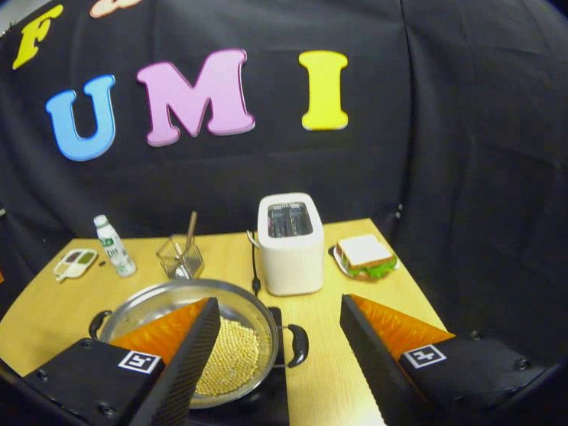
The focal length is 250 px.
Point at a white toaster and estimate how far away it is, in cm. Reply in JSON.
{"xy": [289, 243], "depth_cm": 43.0}
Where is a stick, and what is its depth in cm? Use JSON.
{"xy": [191, 228], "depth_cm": 58.9}
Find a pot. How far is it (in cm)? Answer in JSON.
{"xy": [169, 299], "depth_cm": 38.5}
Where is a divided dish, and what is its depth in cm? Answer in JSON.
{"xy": [75, 263], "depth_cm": 57.8}
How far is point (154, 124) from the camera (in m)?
0.692
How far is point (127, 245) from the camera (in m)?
0.723
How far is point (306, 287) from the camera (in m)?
0.470
